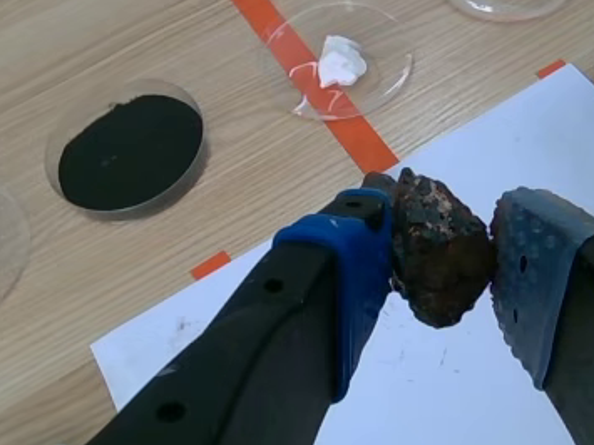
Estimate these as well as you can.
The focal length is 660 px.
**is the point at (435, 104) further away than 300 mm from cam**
yes

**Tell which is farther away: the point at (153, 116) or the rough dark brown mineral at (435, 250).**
point at (153, 116)

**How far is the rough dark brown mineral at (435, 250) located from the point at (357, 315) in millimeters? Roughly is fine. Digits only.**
20

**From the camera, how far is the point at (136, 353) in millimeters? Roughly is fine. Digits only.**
321

